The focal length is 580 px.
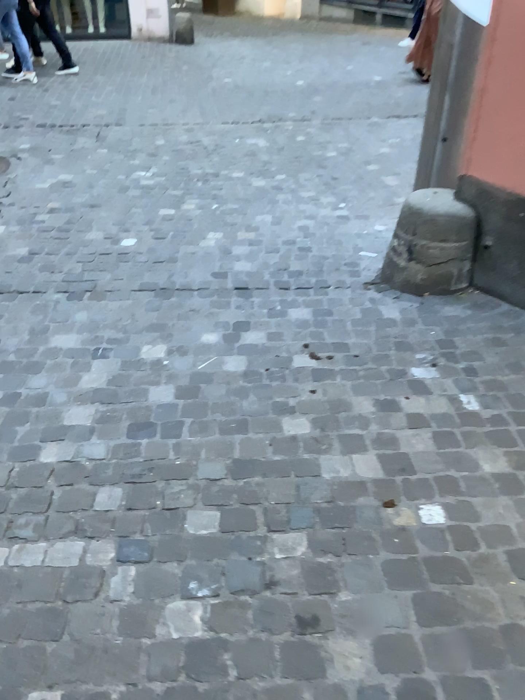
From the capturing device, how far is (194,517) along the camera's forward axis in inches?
62.7

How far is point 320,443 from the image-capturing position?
6.09ft

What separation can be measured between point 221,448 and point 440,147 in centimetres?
200

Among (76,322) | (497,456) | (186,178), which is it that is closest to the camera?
(497,456)

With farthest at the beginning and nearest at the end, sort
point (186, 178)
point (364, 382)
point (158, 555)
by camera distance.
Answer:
1. point (186, 178)
2. point (364, 382)
3. point (158, 555)

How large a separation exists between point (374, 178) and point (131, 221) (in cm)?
179

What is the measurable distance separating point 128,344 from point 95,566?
1076 mm

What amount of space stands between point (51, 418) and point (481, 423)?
143 cm

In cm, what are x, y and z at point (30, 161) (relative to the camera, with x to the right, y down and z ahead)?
(-178, -139, 449)

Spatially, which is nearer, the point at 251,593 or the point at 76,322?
the point at 251,593

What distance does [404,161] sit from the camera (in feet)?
14.7

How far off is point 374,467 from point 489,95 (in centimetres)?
170

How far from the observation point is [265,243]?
3.25m

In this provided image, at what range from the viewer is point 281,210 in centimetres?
366

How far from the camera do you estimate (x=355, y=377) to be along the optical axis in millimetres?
2172

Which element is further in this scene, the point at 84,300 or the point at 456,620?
the point at 84,300

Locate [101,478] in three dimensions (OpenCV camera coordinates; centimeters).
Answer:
(-47, 40, 172)

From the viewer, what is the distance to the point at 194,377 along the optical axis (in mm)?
2174

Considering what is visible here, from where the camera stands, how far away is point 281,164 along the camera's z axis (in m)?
4.46

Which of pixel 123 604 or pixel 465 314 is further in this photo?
pixel 465 314

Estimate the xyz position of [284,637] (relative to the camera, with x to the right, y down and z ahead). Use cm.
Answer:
(5, 65, 129)

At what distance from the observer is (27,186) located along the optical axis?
4.03 meters

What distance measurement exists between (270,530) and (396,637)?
41cm
